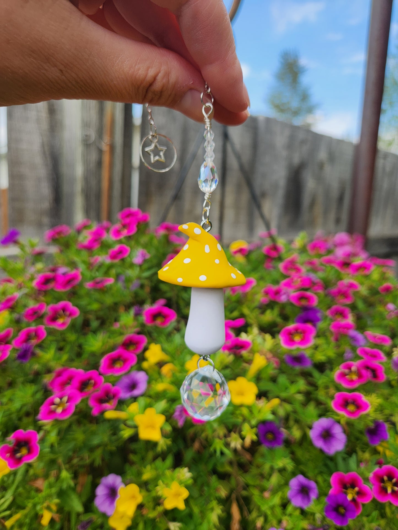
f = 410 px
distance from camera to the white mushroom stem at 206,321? Roughly 14.4cm.
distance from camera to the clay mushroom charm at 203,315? Roughly 14.4cm.
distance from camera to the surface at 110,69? Roughly 14.4cm.
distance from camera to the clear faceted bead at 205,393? Roughly 14.7cm.
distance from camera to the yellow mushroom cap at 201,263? Roughly 13.6cm.
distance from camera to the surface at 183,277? Roughly 13.4cm.
